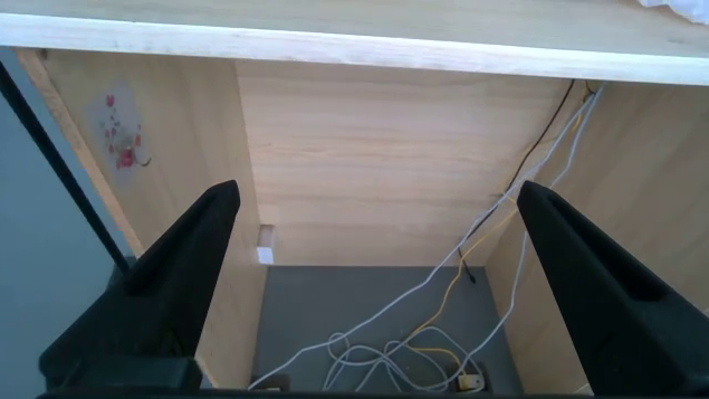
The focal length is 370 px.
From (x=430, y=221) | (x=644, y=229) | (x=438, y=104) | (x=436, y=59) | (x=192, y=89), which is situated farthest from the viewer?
(x=430, y=221)

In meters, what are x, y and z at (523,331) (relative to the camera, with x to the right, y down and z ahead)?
(0.466, 0.366, 1.007)

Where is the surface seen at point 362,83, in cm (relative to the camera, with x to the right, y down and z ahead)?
(1.6, -23.6, 76.1)

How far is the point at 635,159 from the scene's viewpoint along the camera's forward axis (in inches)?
26.81

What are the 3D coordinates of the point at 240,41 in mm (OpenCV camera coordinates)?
(-71, -97, 230)

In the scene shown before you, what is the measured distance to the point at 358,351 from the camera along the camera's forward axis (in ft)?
3.372

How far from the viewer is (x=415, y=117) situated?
2.717 feet

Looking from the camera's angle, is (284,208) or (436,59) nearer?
(436,59)

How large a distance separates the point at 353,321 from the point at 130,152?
0.855 meters

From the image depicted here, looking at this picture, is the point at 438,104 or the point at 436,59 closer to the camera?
the point at 436,59

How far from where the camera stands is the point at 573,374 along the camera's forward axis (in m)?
0.824

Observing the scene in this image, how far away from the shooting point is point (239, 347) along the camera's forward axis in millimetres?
829

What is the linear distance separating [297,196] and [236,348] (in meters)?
0.391

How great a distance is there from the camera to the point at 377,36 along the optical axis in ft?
0.759

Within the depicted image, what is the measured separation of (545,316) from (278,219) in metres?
0.741

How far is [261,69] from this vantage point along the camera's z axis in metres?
0.726

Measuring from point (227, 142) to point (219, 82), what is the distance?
0.355ft

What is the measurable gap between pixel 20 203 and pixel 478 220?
4.326ft

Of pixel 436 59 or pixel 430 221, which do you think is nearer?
pixel 436 59

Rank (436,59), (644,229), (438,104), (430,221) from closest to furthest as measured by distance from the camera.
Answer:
(436,59), (644,229), (438,104), (430,221)

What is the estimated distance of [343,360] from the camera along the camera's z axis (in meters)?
1.010

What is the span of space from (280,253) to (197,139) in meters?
0.650

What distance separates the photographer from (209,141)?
0.590m
